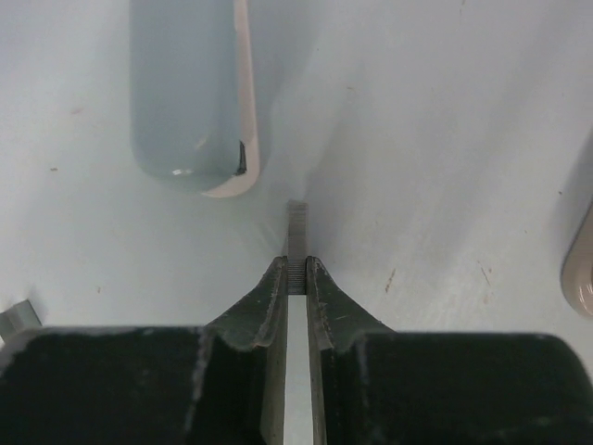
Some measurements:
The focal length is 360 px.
The staple strip at (296, 227) is how far from the camera (centimeters)?
=> Approximately 15.1 centimetres.
Depth reading at the spot at pixel (456, 269) (centimeters)?
=> Approximately 15.0 centimetres.
For this image, determine the depth of the spot at pixel (548, 93). (in centimeters)
=> Approximately 14.2 centimetres.
